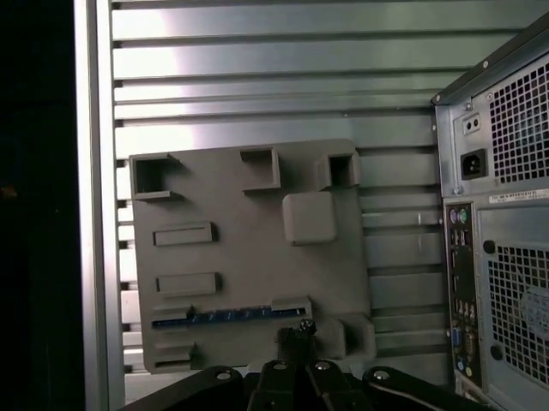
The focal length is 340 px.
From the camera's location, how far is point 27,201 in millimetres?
1129

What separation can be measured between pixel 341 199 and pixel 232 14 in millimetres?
217

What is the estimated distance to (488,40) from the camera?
1.141ft

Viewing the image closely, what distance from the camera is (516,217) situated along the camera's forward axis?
0.762ft

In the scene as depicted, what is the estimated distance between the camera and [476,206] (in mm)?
276

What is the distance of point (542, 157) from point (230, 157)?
0.804 ft

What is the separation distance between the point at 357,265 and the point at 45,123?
4.006 feet

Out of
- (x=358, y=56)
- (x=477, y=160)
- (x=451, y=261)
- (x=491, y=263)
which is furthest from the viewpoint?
(x=358, y=56)

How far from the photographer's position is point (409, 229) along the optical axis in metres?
0.338

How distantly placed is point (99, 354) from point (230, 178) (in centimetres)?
21.1

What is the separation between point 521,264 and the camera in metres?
0.233

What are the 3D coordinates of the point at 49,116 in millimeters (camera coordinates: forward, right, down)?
(1136, -756, -319)

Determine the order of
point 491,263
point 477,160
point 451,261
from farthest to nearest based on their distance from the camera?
point 451,261 > point 477,160 > point 491,263

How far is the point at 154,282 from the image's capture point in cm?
30.8

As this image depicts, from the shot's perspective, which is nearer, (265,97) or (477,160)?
(477,160)

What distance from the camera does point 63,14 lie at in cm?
115.0

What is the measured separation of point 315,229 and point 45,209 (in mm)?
1228

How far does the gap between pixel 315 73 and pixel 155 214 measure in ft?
0.687

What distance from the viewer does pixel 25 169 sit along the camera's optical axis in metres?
1.131

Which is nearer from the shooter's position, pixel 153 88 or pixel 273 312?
pixel 273 312

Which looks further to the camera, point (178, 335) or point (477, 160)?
point (178, 335)

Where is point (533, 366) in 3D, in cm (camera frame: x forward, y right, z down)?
(22.6, 17.5, 10.5)

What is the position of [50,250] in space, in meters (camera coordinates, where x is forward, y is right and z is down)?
(1.124, -0.745, 0.135)
